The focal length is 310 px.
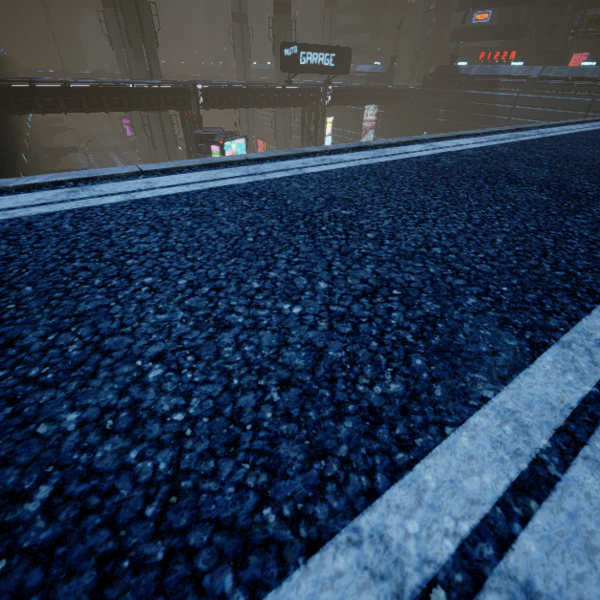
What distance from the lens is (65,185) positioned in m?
2.91

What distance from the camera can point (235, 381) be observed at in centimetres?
111

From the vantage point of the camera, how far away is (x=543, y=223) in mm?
2417

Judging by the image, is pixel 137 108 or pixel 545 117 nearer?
pixel 137 108

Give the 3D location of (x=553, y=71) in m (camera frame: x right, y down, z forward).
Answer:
(22.26, -20.07, 26.73)

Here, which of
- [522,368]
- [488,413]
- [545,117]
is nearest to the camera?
[488,413]

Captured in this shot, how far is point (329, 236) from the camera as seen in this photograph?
6.92ft

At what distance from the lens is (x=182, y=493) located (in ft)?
2.66

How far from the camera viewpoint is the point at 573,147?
5.23 m

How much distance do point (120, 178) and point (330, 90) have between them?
3581 cm

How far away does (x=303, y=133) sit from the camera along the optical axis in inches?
1406

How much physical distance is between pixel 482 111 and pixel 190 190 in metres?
39.5

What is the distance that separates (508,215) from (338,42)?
72.9m

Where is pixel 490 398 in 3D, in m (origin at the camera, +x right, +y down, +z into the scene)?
(0.67, 0.35, 1.08)

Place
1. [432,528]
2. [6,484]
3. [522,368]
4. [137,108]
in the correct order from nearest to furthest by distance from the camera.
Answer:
[432,528]
[6,484]
[522,368]
[137,108]

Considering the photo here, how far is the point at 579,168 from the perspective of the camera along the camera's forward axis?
3.98 meters

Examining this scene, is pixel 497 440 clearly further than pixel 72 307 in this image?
No

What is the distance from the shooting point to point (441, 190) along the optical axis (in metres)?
3.04

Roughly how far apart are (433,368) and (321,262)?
89cm

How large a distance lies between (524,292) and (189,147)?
3394 cm

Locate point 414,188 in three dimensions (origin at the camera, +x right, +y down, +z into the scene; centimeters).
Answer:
(115, -112, 306)

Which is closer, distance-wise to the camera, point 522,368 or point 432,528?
point 432,528

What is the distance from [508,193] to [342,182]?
64.7 inches
